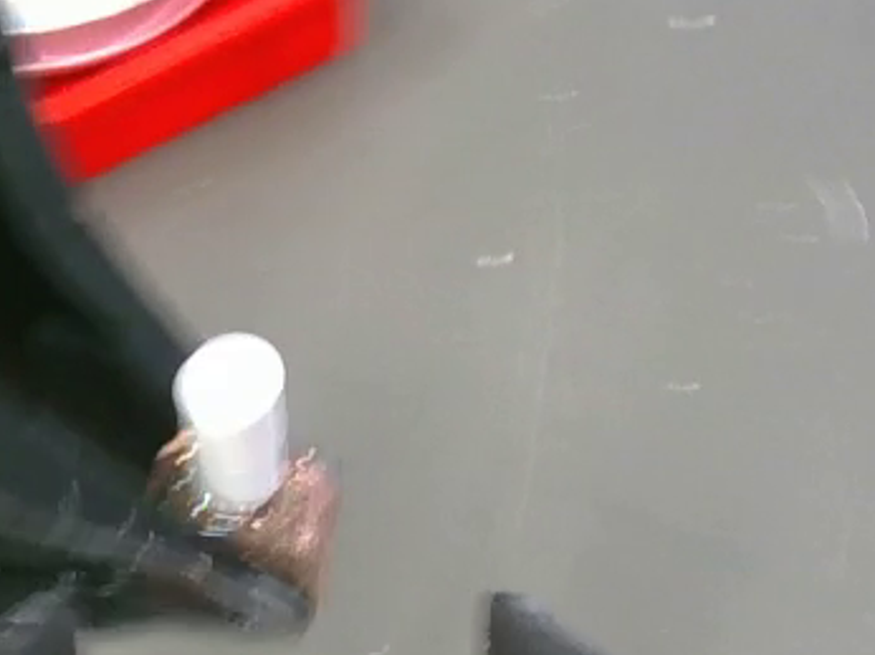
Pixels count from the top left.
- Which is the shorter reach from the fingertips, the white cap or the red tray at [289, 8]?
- the white cap
